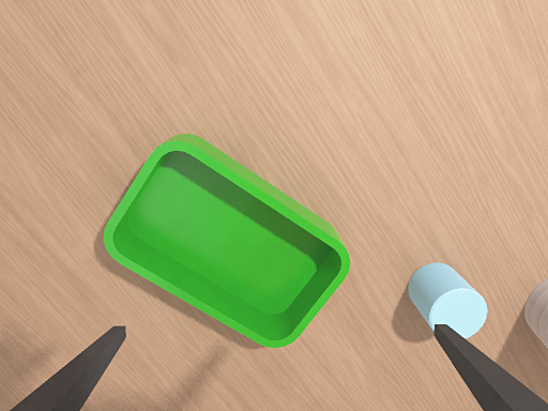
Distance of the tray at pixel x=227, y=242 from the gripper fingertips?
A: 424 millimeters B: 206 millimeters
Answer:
B
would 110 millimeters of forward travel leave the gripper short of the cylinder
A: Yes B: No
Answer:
A
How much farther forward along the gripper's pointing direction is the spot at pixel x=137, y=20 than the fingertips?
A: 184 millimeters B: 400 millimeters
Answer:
A
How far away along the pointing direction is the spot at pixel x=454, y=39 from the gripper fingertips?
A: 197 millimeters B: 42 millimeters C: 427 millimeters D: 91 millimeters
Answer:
A
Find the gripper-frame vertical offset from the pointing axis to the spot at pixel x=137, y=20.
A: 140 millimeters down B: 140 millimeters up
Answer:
B
